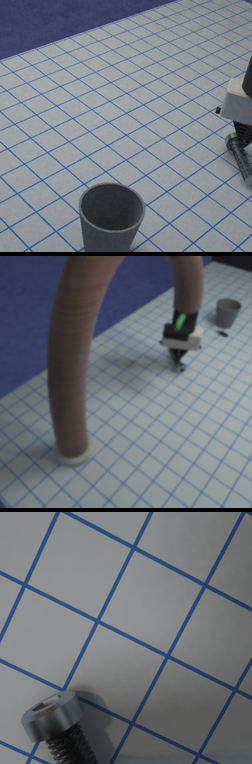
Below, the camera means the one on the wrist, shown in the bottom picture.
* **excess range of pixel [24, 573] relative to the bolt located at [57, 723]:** 0.022 meters
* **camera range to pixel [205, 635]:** 0.162 meters
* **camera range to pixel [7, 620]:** 0.155 meters
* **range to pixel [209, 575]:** 0.159 meters
